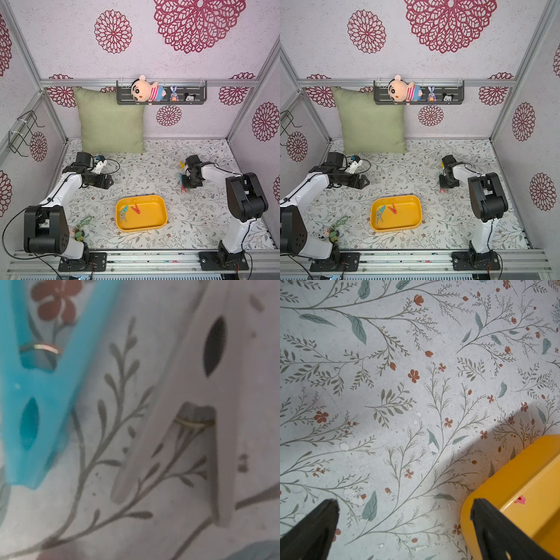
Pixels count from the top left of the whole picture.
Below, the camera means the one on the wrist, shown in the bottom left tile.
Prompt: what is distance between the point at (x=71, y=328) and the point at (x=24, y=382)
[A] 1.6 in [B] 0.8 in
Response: [B]

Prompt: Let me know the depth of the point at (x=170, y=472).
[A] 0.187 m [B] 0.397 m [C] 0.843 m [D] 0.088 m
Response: [D]

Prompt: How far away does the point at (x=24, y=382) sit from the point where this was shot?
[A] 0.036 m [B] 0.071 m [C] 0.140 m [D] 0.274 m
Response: [B]

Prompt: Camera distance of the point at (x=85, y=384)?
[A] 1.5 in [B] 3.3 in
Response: [B]

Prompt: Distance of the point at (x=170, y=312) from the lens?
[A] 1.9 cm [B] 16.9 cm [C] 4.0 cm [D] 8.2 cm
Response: [D]

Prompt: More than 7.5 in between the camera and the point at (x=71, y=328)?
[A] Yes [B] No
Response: [B]

